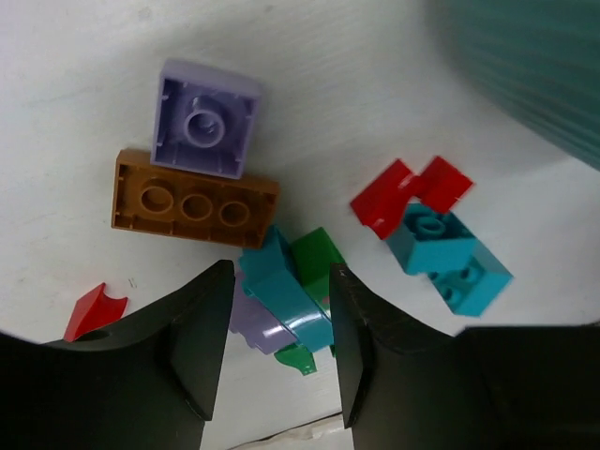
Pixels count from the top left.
Input: Measure how far the spot at (372, 426) and the teal brick located at (298, 314) are from each other. Tell me briefly.
Output: Estimated: 10.0cm.
Input: If you measured from the camera, how much farther would the teal brick located at (298, 314) be than the spot at (372, 426)? Tell me briefly.
Output: Roughly 9.9cm.
Input: which is nearer, the spot at (125, 187) or the spot at (482, 192)
Tell me briefly.
Output: Looks like the spot at (125, 187).
Input: Of the spot at (307, 111) and the spot at (427, 161), which is a longer way from the camera? Answer in a sentence.
Output: The more distant is the spot at (427, 161).
Input: From the spot at (438, 112), how far is the spot at (288, 89)? Tell me briefly.
Output: Around 6.8cm.
Input: Compute the depth of the spot at (288, 89) in camera coordinates. Tell me briefly.
Output: Around 14.3cm.
Input: Please give distance of the spot at (427, 161) from the spot at (125, 187). Answer in a sentence.
Output: That's roughly 13.5cm.
